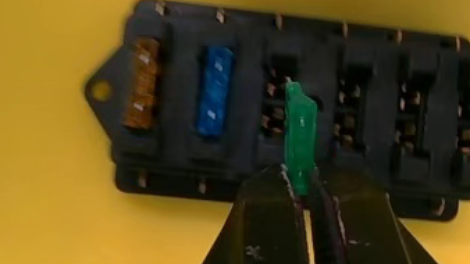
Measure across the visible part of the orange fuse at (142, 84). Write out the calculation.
Physical size ~ 2.2 cm
Edges: (137, 130), (149, 37)
Apparent size = sqrt((149 - 137)**2 + (130 - 37)**2) = 94 px
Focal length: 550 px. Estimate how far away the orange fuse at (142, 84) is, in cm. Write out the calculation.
Depth = focal length * physical size / apparent size = 550 * 2.2 / 94 = 12.9 cm
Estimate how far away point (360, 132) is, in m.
0.13
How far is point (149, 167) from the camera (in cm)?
13.2
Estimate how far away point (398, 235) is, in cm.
7.2
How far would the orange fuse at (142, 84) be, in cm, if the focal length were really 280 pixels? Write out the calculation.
Depth = focal length * physical size / apparent size = 280 * 2.2 / 94 = 6.6 cm
